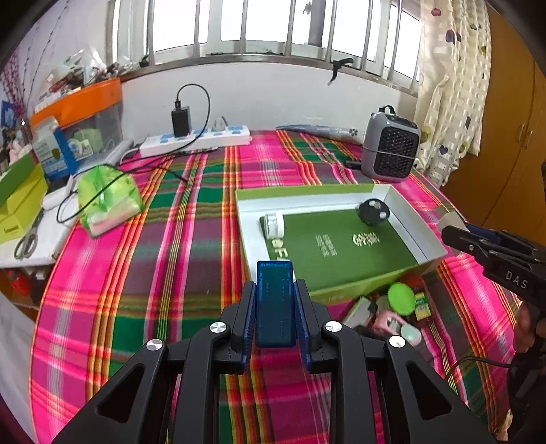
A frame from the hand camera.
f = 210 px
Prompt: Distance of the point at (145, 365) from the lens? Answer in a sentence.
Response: The depth of the point at (145, 365) is 50 millimeters.

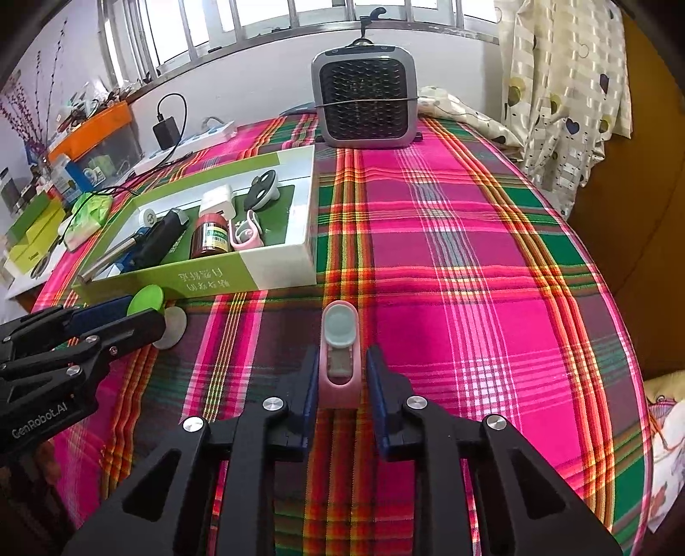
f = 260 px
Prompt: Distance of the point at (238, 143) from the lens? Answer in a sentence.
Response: The depth of the point at (238, 143) is 384 millimeters.

